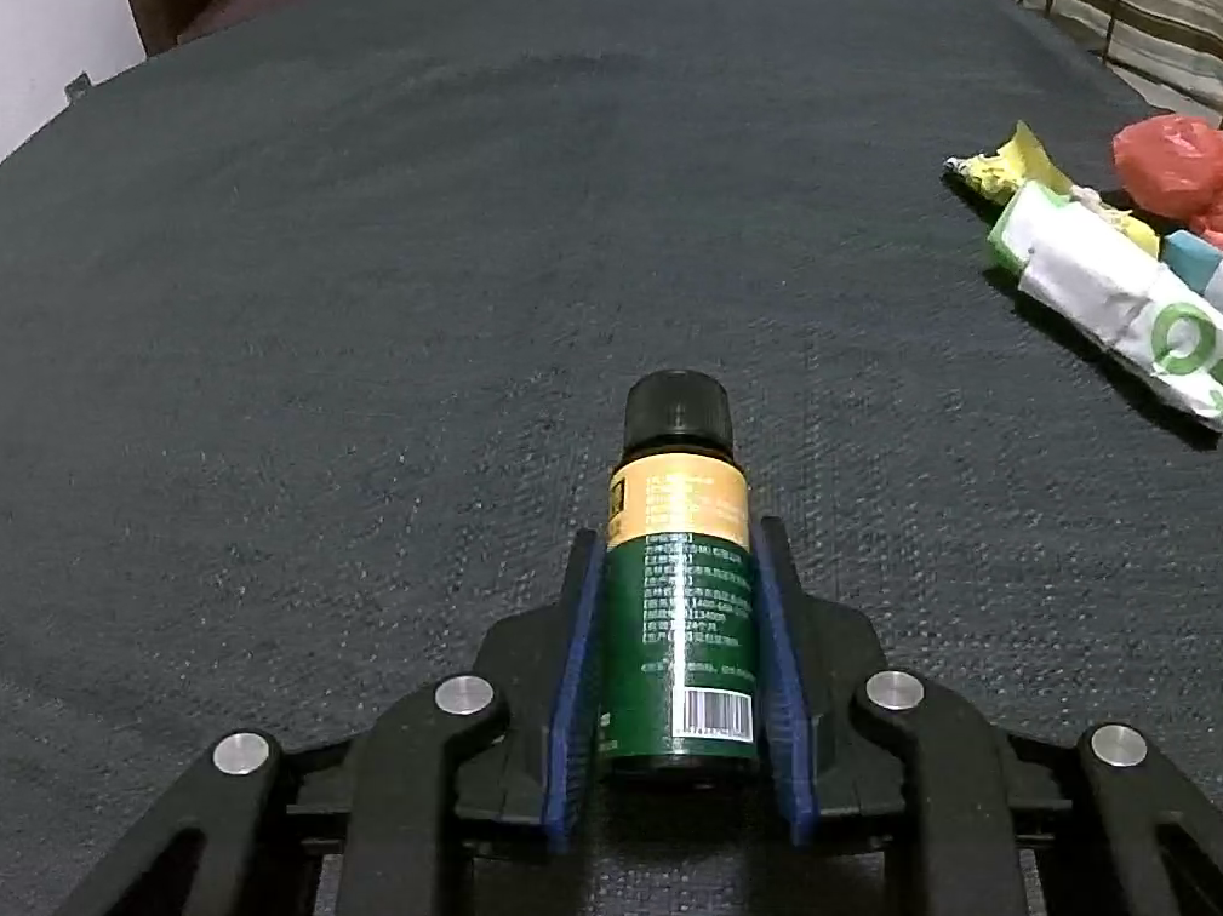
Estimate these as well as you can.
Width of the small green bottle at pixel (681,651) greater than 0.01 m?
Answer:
Yes.
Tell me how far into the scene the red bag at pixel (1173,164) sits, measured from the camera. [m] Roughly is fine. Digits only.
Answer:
0.20
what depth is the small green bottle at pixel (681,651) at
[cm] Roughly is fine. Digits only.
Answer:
10
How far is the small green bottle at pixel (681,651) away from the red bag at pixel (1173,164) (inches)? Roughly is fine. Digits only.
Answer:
8
